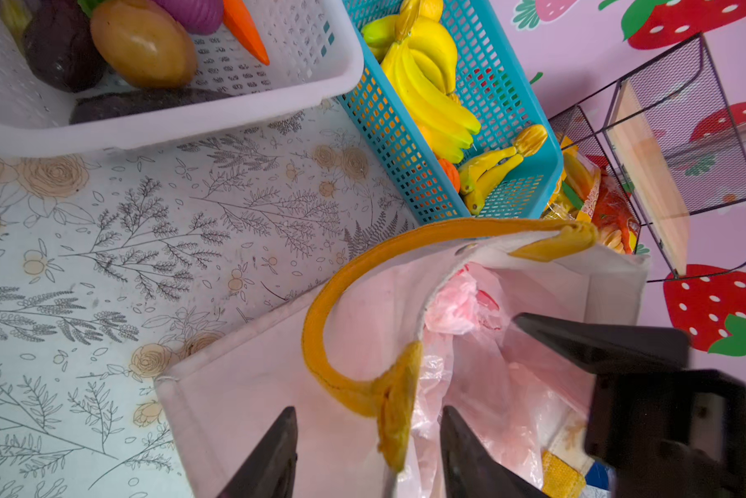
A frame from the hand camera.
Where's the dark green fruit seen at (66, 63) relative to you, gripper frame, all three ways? Left 8.4 in; up 4.6 in; forward 7.0 in
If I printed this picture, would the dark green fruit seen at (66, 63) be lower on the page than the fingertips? No
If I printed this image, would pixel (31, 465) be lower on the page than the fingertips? Yes
